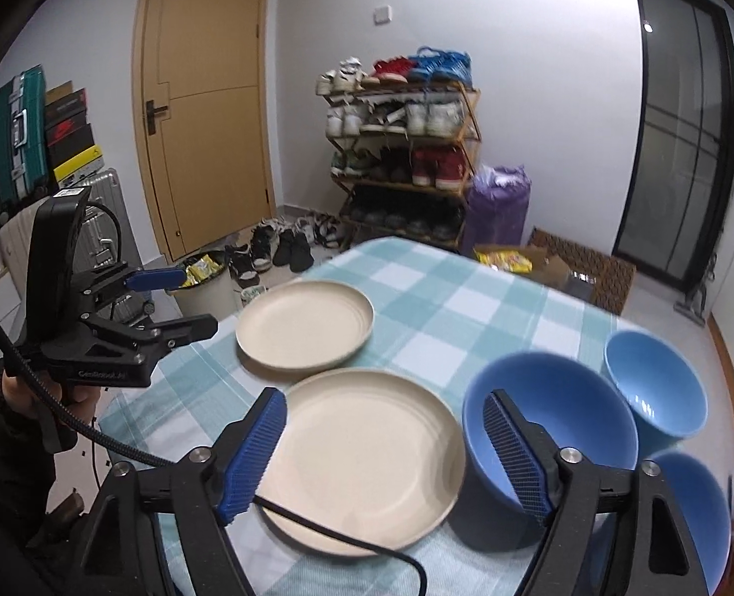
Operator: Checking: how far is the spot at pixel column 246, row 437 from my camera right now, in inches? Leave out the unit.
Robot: 3.1
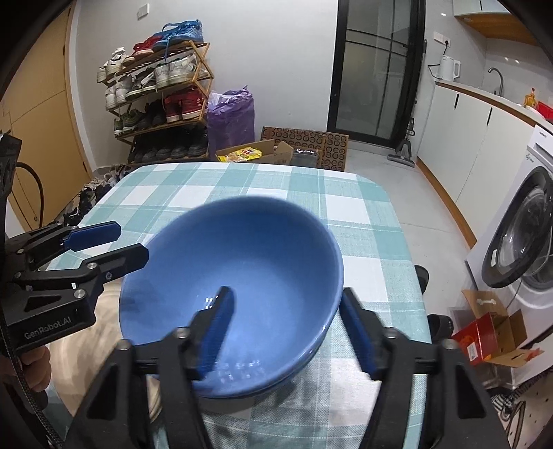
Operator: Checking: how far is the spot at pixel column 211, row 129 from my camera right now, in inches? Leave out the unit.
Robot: 35.3
